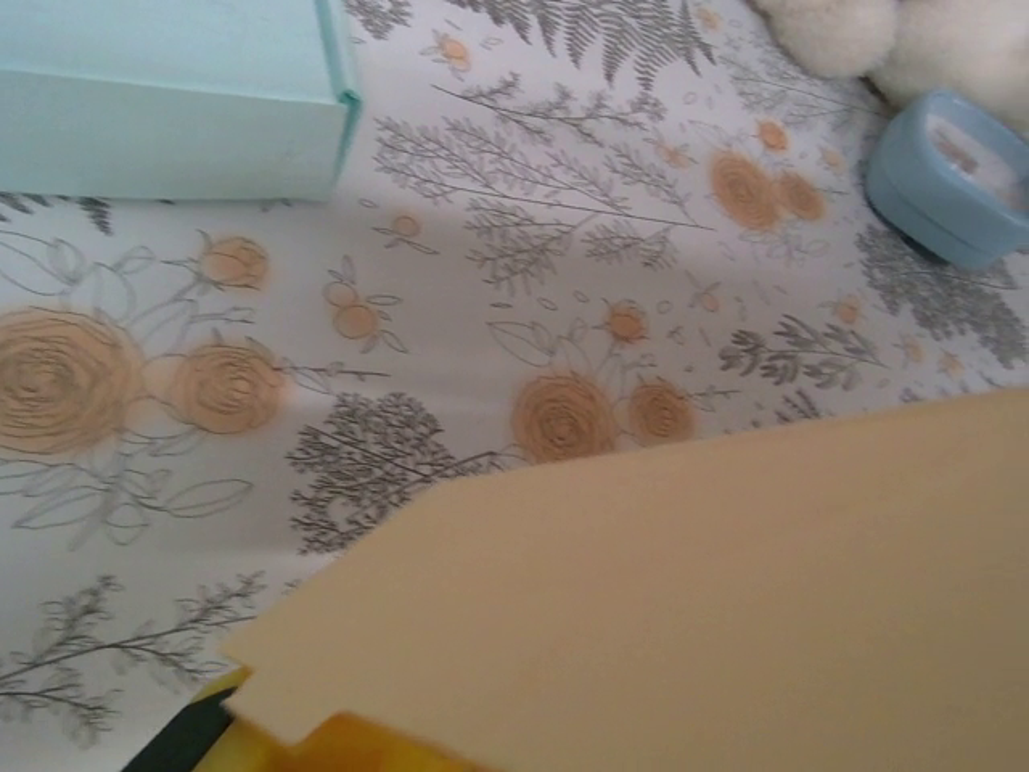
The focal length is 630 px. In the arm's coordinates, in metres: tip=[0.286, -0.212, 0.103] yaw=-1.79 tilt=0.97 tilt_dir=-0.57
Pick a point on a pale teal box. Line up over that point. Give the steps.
Pale teal box: at (134, 97)
Where the gripper would land: (383, 643)
Error right in the picture ≈ -0.082 m
Error up in the picture ≈ 0.119 m
Picture right, in the arm's axes = (cos(yaw), sin(yaw)) = (cos(-1.79), sin(-1.79)) = (-0.217, -0.976)
Picture up, in the arm's axes = (-sin(yaw), cos(yaw)) = (0.976, -0.217)
Move = error right × picture right + error up × picture up = -0.082 × (-0.217, -0.976) + 0.119 × (0.976, -0.217) = (0.134, 0.054) m
Target = tip + move = (0.286, -0.212) + (0.134, 0.054) = (0.420, -0.158) m
Length of the move = √(0.134² + 0.054²) = 0.144 m
Lined up to begin with (within 0.02 m)? 0.144 ≥ 0.02, so no
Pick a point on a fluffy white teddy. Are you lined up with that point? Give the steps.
Fluffy white teddy: at (917, 47)
Where the gripper would land: (383, 643)
Error right in the picture ≈ 0.271 m
Error up in the picture ≈ 0.319 m
Picture right, in the arm's axes = (cos(yaw), sin(yaw)) = (cos(-1.79), sin(-1.79)) = (-0.217, -0.976)
Picture up, in the arm's axes = (-sin(yaw), cos(yaw)) = (0.976, -0.217)
Move = error right × picture right + error up × picture up = 0.271 × (-0.217, -0.976) + 0.319 × (0.976, -0.217) = (0.253, -0.334) m
Target = tip + move = (0.286, -0.212) + (0.253, -0.334) = (0.539, -0.546) m
Length of the move = √(0.253² + (-0.334)²) = 0.419 m
Lined up (within 0.02 m)? 0.419 ≥ 0.02, so no
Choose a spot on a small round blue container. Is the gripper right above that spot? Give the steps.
Small round blue container: at (923, 185)
Where the gripper would land: (383, 643)
Error right in the picture ≈ 0.259 m
Error up in the picture ≈ 0.225 m
Picture right, in the arm's axes = (cos(yaw), sin(yaw)) = (cos(-1.79), sin(-1.79)) = (-0.217, -0.976)
Picture up, in the arm's axes = (-sin(yaw), cos(yaw)) = (0.976, -0.217)
Move = error right × picture right + error up × picture up = 0.259 × (-0.217, -0.976) + 0.225 × (0.976, -0.217) = (0.163, -0.302) m
Target = tip + move = (0.286, -0.212) + (0.163, -0.302) = (0.449, -0.514) m
Length of the move = √(0.163² + (-0.302)²) = 0.343 m
Lined up (within 0.02 m)? 0.343 ≥ 0.02, so no
